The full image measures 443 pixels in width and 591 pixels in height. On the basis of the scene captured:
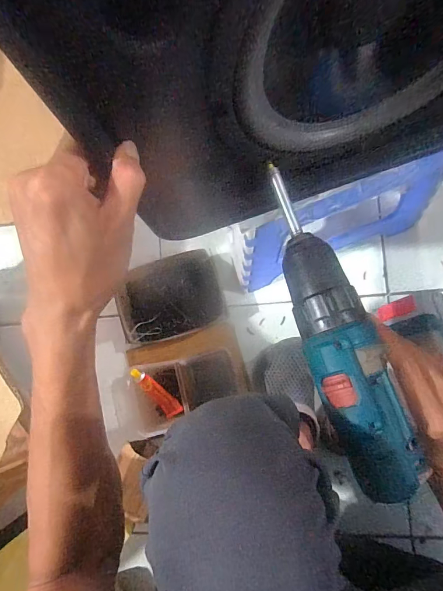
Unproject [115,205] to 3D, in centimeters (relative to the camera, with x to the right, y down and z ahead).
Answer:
(-6.3, -5.3, 21.4)

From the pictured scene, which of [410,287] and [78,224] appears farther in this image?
[410,287]

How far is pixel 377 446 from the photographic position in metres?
0.22

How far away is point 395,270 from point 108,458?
56.1 centimetres

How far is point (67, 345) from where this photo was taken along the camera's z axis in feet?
0.74

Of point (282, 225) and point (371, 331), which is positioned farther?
point (282, 225)

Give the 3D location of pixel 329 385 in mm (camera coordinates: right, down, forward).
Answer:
(71, 60, 234)

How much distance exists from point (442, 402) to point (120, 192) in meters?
0.25

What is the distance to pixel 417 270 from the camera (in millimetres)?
638

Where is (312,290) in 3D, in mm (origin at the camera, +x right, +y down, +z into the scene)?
(64, -3, 257)

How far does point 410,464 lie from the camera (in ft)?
0.72

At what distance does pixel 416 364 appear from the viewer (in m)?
0.25

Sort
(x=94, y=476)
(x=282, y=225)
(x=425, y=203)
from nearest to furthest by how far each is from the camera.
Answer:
(x=94, y=476) → (x=282, y=225) → (x=425, y=203)

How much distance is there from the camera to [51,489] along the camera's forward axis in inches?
9.84

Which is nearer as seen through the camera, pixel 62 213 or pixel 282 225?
pixel 62 213

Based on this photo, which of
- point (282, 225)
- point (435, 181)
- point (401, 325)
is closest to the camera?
point (401, 325)

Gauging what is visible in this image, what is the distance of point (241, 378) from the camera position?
0.62 metres

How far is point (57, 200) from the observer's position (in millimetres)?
191

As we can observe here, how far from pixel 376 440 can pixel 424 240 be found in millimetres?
524

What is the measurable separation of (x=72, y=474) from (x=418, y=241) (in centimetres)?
63.9

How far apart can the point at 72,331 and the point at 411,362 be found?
0.23 metres

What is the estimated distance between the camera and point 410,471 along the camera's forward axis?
216mm

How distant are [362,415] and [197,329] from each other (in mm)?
452
